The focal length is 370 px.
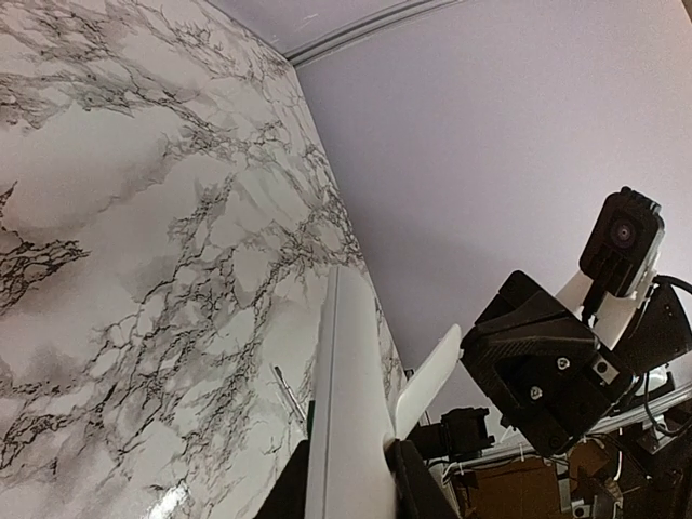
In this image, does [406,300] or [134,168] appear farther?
[406,300]

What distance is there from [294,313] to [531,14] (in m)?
0.745

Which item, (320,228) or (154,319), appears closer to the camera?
(154,319)

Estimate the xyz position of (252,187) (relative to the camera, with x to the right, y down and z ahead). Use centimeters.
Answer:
(-10.7, -8.5, 37.3)

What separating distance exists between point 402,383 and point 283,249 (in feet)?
1.363

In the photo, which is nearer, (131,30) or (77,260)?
(77,260)

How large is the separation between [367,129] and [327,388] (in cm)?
68.5

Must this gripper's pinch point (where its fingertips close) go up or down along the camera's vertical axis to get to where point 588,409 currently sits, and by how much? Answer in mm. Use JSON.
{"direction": "down", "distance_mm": 25}

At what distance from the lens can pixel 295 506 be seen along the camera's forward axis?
6.2 cm

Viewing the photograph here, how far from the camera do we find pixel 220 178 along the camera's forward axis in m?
0.318

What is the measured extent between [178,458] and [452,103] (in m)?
0.706

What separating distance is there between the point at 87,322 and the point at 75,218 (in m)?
0.059

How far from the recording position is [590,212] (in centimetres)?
61.0

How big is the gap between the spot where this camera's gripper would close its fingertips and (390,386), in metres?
0.543

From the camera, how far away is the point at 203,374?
228mm

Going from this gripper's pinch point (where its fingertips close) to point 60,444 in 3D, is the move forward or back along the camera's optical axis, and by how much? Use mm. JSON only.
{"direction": "forward", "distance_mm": 23}

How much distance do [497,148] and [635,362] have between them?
21.34 inches

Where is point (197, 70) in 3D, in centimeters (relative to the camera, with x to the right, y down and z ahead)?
(-16.3, -20.6, 32.2)

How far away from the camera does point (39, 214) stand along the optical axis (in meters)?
0.140

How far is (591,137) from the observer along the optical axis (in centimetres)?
58.7

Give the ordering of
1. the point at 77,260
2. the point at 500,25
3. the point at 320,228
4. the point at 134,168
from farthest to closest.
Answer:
the point at 500,25 → the point at 320,228 → the point at 134,168 → the point at 77,260

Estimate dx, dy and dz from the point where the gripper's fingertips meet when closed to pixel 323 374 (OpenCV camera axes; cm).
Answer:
(-0.9, -2.5, -0.2)

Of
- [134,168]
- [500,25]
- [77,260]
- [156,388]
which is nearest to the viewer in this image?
[77,260]

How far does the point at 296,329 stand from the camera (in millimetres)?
372

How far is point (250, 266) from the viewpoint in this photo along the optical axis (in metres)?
0.327

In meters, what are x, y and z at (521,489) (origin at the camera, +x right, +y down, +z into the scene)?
(1.150, 1.511, 1.990)

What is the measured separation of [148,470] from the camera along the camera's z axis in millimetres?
157
